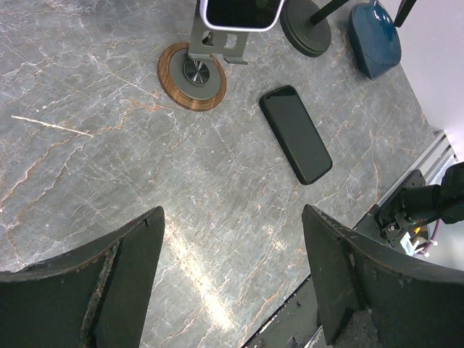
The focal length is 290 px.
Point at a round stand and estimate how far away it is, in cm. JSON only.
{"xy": [193, 83], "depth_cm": 35.6}
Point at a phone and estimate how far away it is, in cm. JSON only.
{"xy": [293, 128], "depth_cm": 43.0}
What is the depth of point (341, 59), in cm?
55.3
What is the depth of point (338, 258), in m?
0.096
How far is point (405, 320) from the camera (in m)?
0.061
